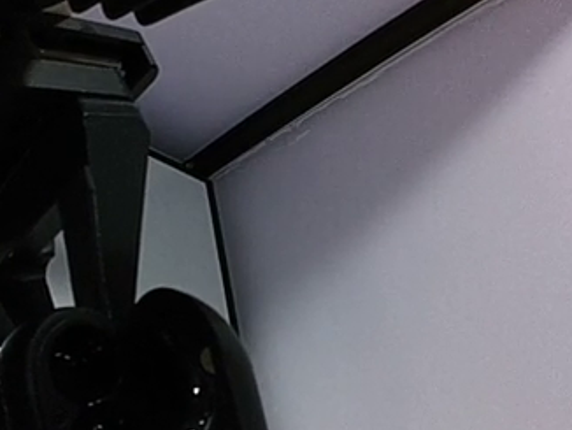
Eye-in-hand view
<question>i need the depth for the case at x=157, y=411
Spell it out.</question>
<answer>Ten centimetres.</answer>
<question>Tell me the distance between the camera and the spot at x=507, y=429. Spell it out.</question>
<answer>Fifty-four centimetres.</answer>
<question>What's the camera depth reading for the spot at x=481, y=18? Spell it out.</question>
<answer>Seventy-two centimetres.</answer>
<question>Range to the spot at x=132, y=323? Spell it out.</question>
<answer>Ten centimetres.</answer>
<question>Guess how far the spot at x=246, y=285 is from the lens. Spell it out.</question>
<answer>Eighty-one centimetres.</answer>
